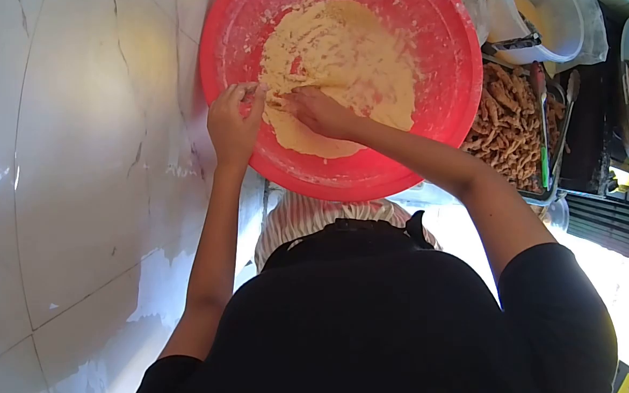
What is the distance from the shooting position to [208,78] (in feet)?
1.475

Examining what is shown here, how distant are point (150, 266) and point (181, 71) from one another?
26.9 cm

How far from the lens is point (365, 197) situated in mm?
483

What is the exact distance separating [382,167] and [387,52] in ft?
0.823

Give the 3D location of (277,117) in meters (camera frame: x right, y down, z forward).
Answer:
(-0.068, -0.146, 0.602)

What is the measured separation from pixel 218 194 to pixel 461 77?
42.9 cm

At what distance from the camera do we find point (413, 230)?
40.8cm

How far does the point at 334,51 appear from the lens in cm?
59.7

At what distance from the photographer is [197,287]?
0.414m

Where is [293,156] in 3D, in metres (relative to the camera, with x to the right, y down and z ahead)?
(-0.035, -0.069, 0.567)

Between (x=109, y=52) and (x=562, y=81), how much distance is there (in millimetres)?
884

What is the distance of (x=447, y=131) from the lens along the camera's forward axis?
0.494 m

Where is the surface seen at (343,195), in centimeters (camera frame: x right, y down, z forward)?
(4.2, -0.2, 47.9)

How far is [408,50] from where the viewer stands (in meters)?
0.597

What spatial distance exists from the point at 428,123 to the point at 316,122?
203 millimetres

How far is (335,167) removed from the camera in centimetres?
57.1

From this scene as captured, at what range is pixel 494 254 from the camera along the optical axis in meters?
0.292
